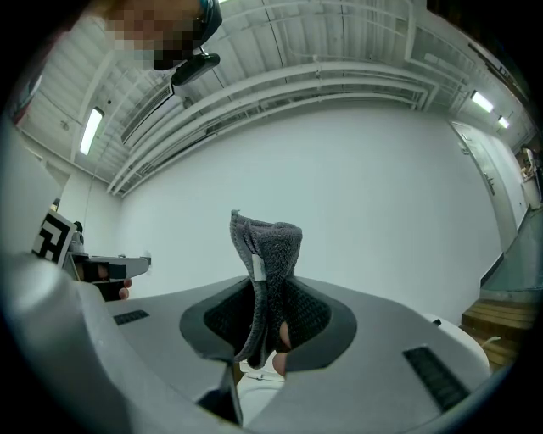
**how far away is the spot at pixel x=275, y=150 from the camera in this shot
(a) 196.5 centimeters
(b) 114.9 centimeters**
b

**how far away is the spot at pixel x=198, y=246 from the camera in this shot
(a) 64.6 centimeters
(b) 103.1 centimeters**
b

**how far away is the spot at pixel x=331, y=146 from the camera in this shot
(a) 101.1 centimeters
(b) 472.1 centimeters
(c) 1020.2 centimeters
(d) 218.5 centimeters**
a

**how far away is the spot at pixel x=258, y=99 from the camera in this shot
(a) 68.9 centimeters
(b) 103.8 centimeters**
b

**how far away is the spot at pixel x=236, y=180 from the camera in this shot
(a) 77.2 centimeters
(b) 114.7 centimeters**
b

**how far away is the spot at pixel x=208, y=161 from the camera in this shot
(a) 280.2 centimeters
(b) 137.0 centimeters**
b

